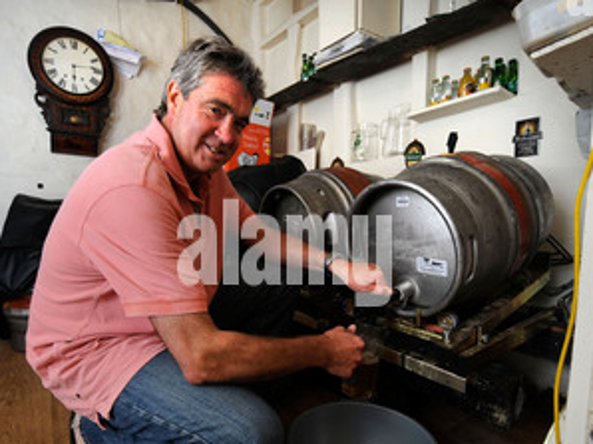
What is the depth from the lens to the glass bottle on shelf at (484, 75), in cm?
197.9
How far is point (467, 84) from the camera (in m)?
2.059
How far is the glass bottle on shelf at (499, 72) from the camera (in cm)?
196.2
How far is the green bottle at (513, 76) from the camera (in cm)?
193.6
